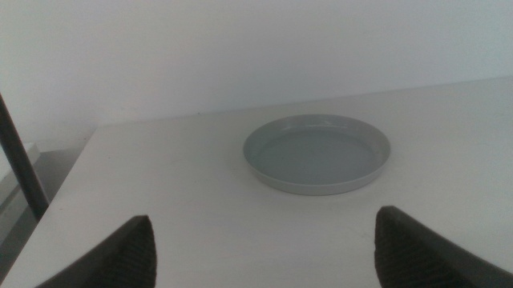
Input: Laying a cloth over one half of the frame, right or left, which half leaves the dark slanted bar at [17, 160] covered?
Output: left
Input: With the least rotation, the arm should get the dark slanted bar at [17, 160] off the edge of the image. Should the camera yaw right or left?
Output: right
